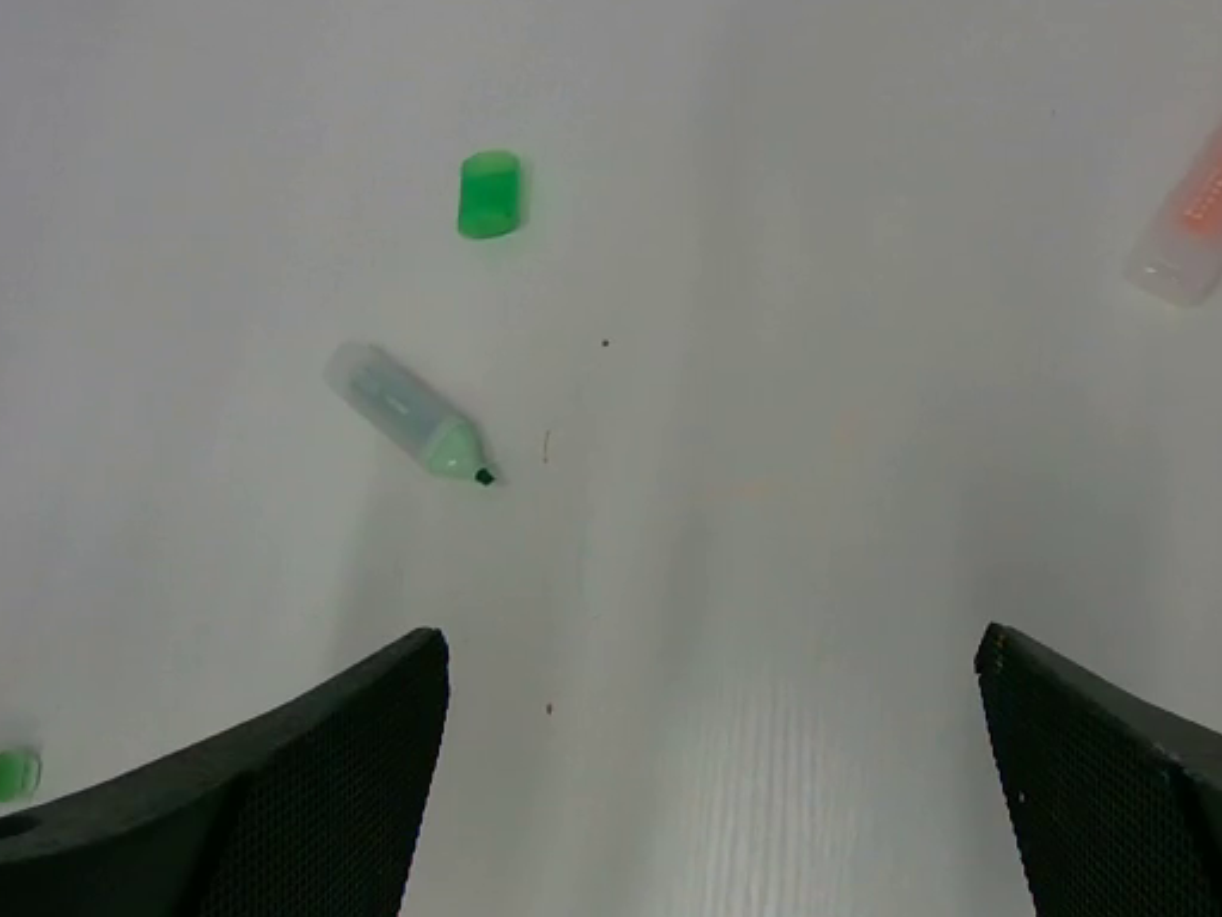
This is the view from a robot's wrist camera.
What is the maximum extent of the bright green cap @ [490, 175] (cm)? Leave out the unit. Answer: 3.7
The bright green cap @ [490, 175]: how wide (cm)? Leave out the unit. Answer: 2.6
